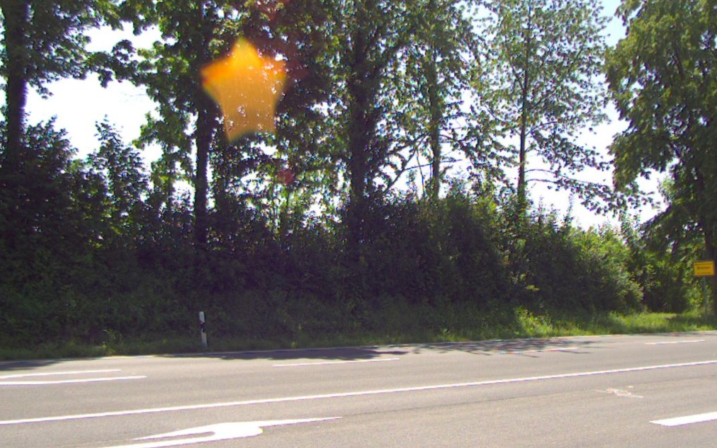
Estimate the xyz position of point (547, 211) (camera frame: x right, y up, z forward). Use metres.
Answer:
(8.62, 0.50, 33.32)

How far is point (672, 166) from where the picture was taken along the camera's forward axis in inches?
1514

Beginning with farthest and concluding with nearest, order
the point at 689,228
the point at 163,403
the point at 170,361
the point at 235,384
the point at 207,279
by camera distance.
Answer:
the point at 689,228 → the point at 207,279 → the point at 170,361 → the point at 235,384 → the point at 163,403

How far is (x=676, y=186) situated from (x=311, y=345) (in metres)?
29.3

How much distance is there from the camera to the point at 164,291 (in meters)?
19.7

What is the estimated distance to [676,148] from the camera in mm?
38320

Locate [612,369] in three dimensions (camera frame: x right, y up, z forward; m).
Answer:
(4.44, -2.47, 12.57)

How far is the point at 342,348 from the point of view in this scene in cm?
1555

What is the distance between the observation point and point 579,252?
118ft

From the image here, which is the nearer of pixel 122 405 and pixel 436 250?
pixel 122 405

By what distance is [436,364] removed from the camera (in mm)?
12639

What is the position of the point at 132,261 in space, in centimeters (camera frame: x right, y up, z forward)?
(-671, -106, 2016)

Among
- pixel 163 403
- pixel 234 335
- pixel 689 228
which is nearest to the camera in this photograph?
pixel 163 403

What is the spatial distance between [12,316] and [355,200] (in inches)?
528

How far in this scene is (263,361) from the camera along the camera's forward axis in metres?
12.3

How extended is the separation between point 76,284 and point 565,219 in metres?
24.4

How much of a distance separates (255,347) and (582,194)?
20956 mm

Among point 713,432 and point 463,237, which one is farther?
point 463,237

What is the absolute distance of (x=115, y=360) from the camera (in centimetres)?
1223

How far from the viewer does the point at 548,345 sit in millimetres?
17283

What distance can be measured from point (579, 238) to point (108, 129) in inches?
959

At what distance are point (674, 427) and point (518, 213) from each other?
80.3ft

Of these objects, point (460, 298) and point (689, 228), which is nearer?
point (460, 298)
